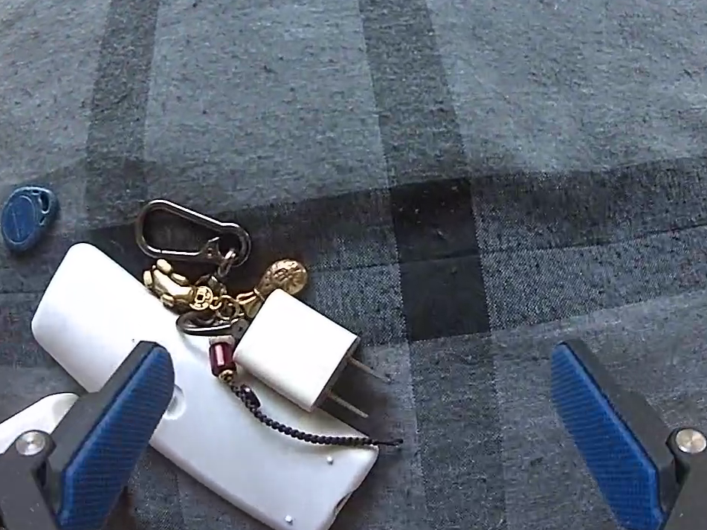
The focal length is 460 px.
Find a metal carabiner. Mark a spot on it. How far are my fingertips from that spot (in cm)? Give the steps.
Where the fingertips would meet: at (367, 339), depth: about 12.9 cm
Metal carabiner: at (224, 229), depth: about 15.5 cm
Forward = object depth - fingertip depth = 15.5 - 12.9 = 2.6 cm
Right of the fingertips: about -5.0 cm
Down from the fingertips: about -3.1 cm
Straight-line distance = sqrt(forward^2 + right^2 + down^2) = sqrt(2.6^2 + (-5.0)^2 + (-3.1)^2) = 6.4 cm
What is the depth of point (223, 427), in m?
0.129
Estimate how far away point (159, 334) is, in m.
0.137
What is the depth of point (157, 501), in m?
0.132
